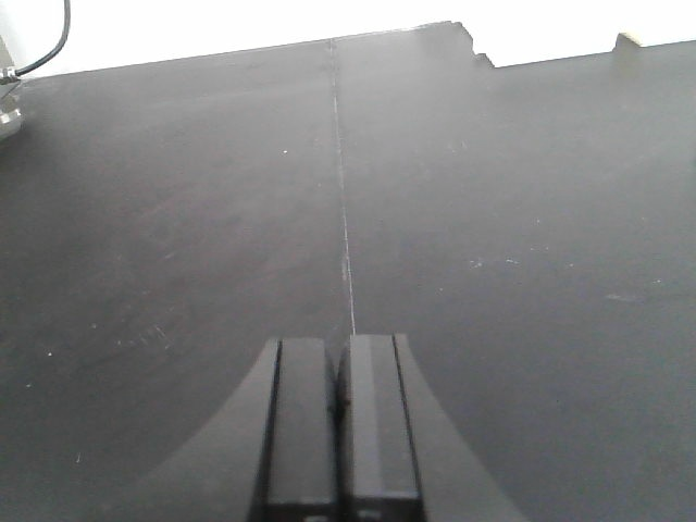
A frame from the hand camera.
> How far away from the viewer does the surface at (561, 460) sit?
about 22.6 centimeters
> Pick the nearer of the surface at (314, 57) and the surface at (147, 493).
the surface at (147, 493)
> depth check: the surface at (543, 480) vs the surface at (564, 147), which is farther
the surface at (564, 147)
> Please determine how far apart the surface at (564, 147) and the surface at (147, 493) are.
about 43.4 centimeters
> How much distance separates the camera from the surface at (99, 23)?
about 75.5 centimeters
